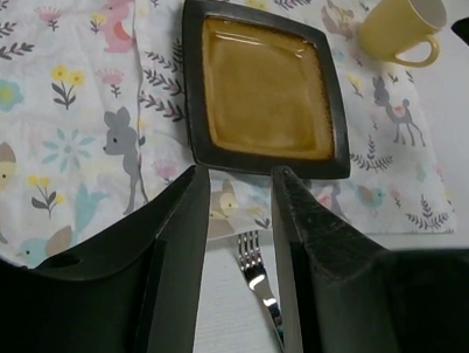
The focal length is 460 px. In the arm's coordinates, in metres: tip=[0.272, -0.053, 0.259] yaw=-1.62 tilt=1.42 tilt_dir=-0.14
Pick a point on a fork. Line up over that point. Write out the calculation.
Fork: pixel (250, 256)
Spot straight below the gripper: (78, 285)
Gap right in the image ≈ 0.149 m
Gap up in the image ≈ 0.037 m
Image right, in the arm's axes = (cos(yaw), sin(yaw)) = (cos(-1.62), sin(-1.62)) = (-0.049, -0.999)
Image up, in the arm's axes = (-sin(yaw), cos(yaw)) = (0.999, -0.049)
Move = gap right · image right + gap up · image up = 0.149 · (-0.049, -0.999) + 0.037 · (0.999, -0.049) = (0.030, -0.151) m
Target = tip + move = (0.272, -0.053) + (0.030, -0.151) = (0.302, -0.204) m
Length of the move = √(0.030² + (-0.151)²) = 0.154 m
Lined up to begin with (within 0.02 m)? 0.154 ≥ 0.02, so no
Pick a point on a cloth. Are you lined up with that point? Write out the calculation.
Cloth: pixel (82, 127)
Spot straight below the gripper: (78, 285)
Gap right in the image ≈ -0.019 m
Gap up in the image ≈ 0.126 m
Image right, in the arm's axes = (cos(yaw), sin(yaw)) = (cos(-1.62), sin(-1.62)) = (-0.049, -0.999)
Image up, in the arm's axes = (-sin(yaw), cos(yaw)) = (0.999, -0.049)
Move = gap right · image right + gap up · image up = -0.019 · (-0.049, -0.999) + 0.126 · (0.999, -0.049) = (0.127, 0.013) m
Target = tip + move = (0.272, -0.053) + (0.127, 0.013) = (0.399, -0.040) m
Length of the move = √(0.127² + 0.013²) = 0.128 m
Lined up (within 0.02 m)? 0.128 ≥ 0.02, so no
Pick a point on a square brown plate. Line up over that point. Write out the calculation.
Square brown plate: pixel (260, 78)
Spot straight below the gripper: (78, 285)
Gap right in the image ≈ 0.156 m
Gap up in the image ≈ 0.231 m
Image right, in the arm's axes = (cos(yaw), sin(yaw)) = (cos(-1.62), sin(-1.62)) = (-0.049, -0.999)
Image up, in the arm's axes = (-sin(yaw), cos(yaw)) = (0.999, -0.049)
Move = gap right · image right + gap up · image up = 0.156 · (-0.049, -0.999) + 0.231 · (0.999, -0.049) = (0.223, -0.167) m
Target = tip + move = (0.272, -0.053) + (0.223, -0.167) = (0.495, -0.220) m
Length of the move = √(0.223² + (-0.167)²) = 0.279 m
Lined up to begin with (within 0.02 m)? 0.279 ≥ 0.02, so no
